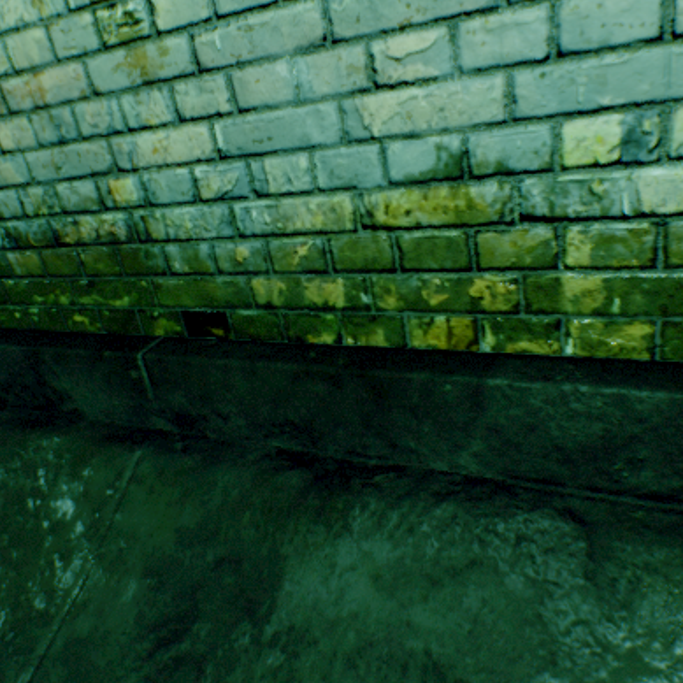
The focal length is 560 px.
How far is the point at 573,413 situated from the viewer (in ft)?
3.53

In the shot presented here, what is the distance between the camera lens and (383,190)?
43.7 inches

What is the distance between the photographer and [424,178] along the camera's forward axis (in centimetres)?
107

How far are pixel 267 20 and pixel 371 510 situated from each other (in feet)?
3.29

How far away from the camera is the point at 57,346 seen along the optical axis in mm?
1604

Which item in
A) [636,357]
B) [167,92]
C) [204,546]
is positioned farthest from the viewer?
[204,546]

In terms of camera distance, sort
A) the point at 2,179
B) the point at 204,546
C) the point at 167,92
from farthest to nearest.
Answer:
the point at 2,179, the point at 204,546, the point at 167,92

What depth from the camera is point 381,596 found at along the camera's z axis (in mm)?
1120

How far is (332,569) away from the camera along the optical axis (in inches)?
46.2

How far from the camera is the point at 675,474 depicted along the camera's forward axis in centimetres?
106

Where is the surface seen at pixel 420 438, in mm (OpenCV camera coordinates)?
(163, 198, 1236)

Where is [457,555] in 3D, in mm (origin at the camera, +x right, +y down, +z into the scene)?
(211, 391, 1113)

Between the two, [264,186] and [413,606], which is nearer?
[413,606]

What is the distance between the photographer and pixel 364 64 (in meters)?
1.00

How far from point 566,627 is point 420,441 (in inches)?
15.8

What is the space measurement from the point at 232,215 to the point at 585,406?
83 cm

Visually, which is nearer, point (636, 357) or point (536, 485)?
point (636, 357)

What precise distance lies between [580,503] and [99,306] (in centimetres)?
131

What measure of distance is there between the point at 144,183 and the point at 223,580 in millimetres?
921

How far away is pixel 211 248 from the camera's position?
134 cm

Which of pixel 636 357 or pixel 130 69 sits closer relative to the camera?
pixel 636 357

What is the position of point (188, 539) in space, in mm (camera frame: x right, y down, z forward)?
(-350, 441, 1310)

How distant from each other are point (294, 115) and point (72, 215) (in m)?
0.75
